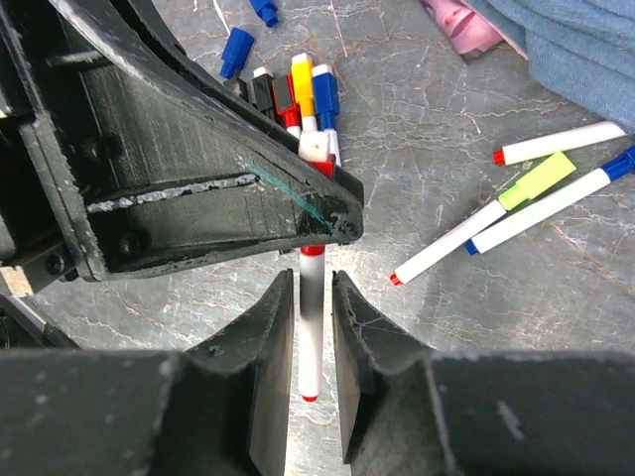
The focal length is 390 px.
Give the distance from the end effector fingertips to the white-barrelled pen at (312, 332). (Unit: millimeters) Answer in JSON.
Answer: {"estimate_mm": 19}
